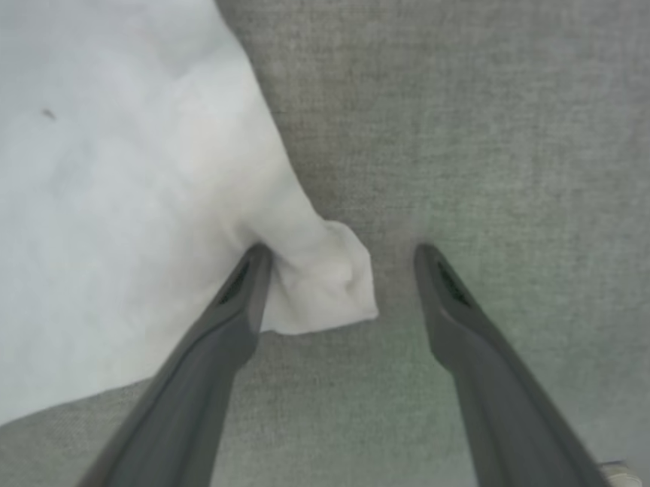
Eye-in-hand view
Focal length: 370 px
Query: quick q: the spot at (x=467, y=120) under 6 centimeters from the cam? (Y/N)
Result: N.
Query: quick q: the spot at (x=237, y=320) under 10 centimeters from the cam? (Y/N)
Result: Y.
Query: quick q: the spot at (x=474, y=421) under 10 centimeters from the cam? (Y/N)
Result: Y.
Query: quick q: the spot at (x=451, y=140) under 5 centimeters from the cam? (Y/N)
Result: N.
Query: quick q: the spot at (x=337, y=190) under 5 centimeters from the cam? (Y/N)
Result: N.
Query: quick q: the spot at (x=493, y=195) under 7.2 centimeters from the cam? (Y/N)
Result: N.
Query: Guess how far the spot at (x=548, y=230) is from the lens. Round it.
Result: 11 centimeters.
